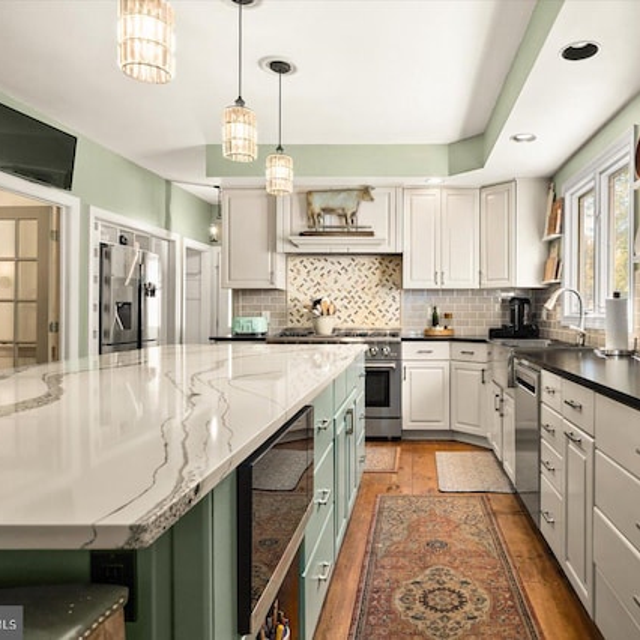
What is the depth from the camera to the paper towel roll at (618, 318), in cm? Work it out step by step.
Opposite edges: (617, 291), (617, 354)
Real size across the line of sight ~ 31.6 cm
Apparent size = 354 - 291 = 63 px
Focal length ~ 530 px
Distance from the camera = focal length * real size / apparent size = 530 * 31.6 / 63 = 265.8 cm
